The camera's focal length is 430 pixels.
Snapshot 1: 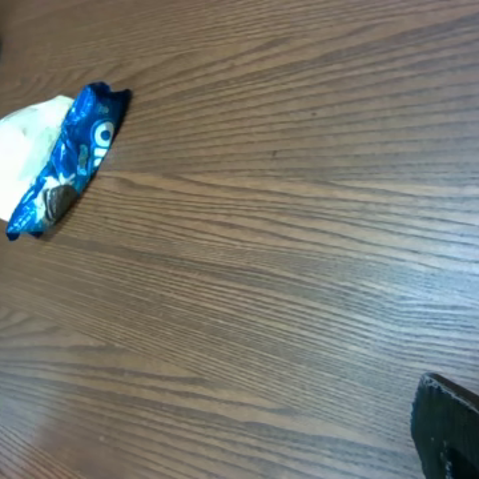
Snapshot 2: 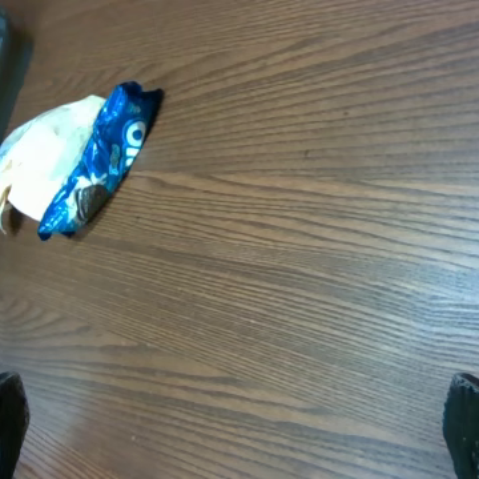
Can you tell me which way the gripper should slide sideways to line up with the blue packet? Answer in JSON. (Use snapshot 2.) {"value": "left"}
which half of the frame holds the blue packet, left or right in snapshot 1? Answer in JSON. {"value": "left"}
